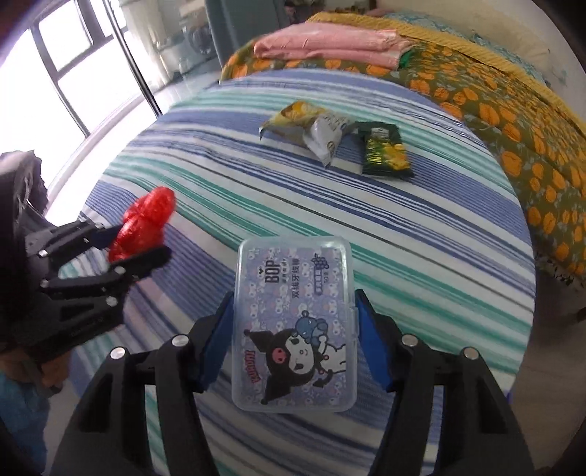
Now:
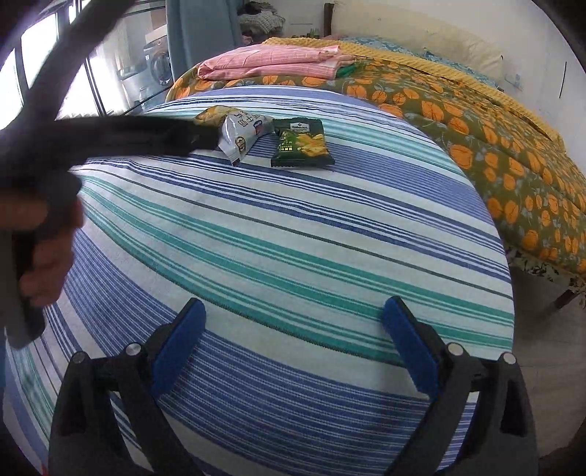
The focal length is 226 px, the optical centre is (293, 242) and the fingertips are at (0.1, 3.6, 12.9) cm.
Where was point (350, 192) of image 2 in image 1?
[425, 206]
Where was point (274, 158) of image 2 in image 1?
[364, 167]
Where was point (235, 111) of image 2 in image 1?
[323, 112]
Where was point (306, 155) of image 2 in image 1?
[393, 168]
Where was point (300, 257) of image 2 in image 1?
[391, 264]
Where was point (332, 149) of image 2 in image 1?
[408, 158]
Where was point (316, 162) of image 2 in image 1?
[399, 174]
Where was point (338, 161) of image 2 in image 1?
[415, 172]
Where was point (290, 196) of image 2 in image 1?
[380, 207]
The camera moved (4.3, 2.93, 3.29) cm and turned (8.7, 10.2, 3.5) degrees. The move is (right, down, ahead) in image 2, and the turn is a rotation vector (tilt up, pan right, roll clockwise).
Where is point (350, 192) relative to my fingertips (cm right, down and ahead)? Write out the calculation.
Match in image 1: (425, 206)
Lens distortion: too large to triangulate
Depth ≈ 16.9 cm
Right of the camera ≈ 4.5 cm
Down from the camera ≈ -3.9 cm
From the fingertips = (right, down, depth) - fingertips = (4.5, -3.9, 16.9) - (0.1, 3.6, 12.9) = (4.4, -7.5, 4.0) cm
Is that point where the fingertips would close? no
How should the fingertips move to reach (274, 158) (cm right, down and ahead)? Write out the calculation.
Match in image 1: (364, 167)
Lens distortion: small
Without the rotation = (364, 167) rotated by (-8.7, -10.2, -3.5) degrees = (317, 203)
Shift in y = 203 - 158 = 45 px
Pixels from centre = 203 - 242 = -39 px
Depth = (focal length × move down - pixels from centre × move ahead) / shift = (226 × 2.93 - (-39) × 3.29) / 45 = (662.18 - (-128.31)) / 45 = 790.49 / 45 = 17.6 cm
Right of the camera ≈ -1.6 cm
Down from the camera ≈ -6.9 cm
From the fingertips = (right, down, depth) - fingertips = (-1.6, -6.9, 17.6) - (0.1, 3.6, 12.9) = (-1.7, -10.5, 4.7) cm
Is that point where the fingertips would close? no
